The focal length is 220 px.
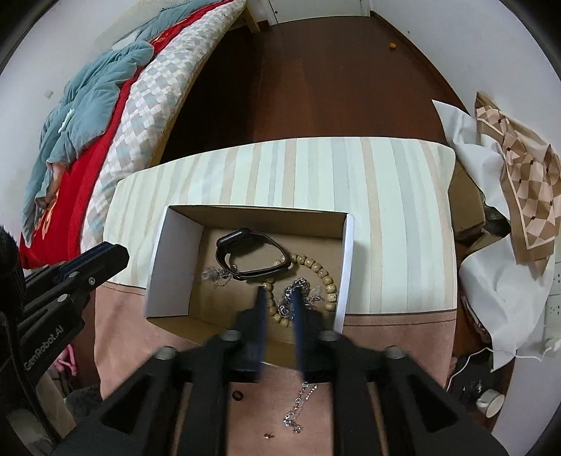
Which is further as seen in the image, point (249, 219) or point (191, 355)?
point (249, 219)

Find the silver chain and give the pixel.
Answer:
[299, 283]

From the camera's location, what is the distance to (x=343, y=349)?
66 millimetres

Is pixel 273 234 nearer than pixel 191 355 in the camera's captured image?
No

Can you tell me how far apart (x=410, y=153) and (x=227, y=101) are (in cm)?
109.5

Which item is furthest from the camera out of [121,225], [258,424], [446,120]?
[446,120]

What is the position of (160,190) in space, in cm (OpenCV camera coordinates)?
(-19.3, -7.7, 30.9)

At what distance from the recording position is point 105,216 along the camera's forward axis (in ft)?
1.112

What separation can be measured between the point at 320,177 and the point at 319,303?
0.140 metres

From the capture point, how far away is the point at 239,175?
27.1 cm

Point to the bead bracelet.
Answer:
(315, 270)

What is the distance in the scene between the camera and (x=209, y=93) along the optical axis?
106.4cm

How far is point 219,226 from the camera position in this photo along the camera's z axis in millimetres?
246

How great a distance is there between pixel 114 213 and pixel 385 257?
18.04 inches

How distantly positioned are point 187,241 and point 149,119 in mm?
404

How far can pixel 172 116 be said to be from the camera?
1.535ft

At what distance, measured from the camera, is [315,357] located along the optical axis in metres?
0.068

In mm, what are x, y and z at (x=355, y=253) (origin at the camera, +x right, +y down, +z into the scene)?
(78, 15, 211)

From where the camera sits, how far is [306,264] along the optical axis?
216 millimetres
